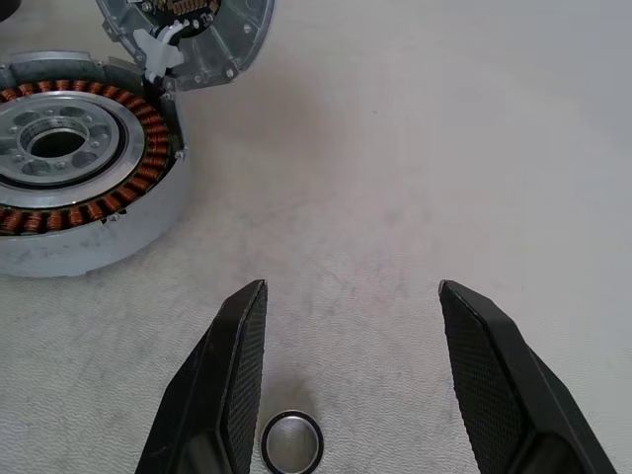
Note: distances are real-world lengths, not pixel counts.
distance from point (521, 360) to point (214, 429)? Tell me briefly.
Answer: That's roughly 5.6 cm.
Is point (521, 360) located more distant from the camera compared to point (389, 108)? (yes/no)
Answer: No.
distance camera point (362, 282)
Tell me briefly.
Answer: The camera is 15.4 cm from point (362, 282).
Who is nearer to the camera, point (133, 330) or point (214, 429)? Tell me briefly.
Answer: Point (214, 429) is nearer.
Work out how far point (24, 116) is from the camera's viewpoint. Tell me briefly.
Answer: Roughly 14.0 cm from the viewpoint.
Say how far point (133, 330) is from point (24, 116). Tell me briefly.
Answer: roughly 8.8 cm
